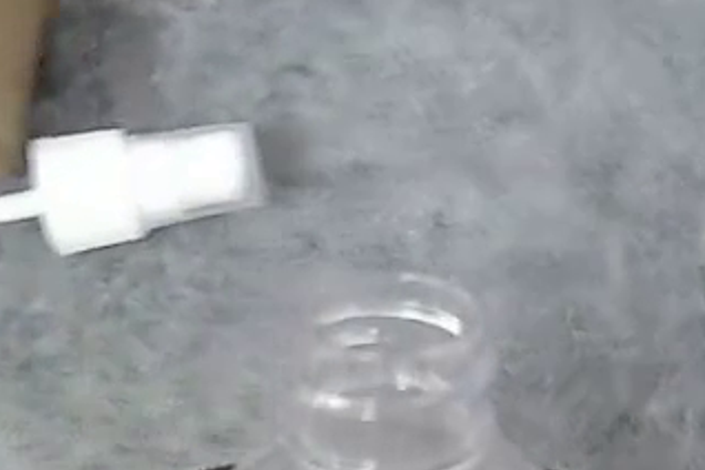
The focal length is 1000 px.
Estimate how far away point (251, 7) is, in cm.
23.1
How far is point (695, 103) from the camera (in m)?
0.238
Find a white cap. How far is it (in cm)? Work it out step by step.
Pixel: (107, 187)
Endpoints: (30, 201), (258, 155)
Size in the image = √((258 - 30)² + (201 - 155)²) = 233 px
Real size ≈ 4.5 cm
Distance from the camera = focal length · real size / size in the image = 1000 · 4.5 / 233 = 19.3 cm
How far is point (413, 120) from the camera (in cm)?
22.8
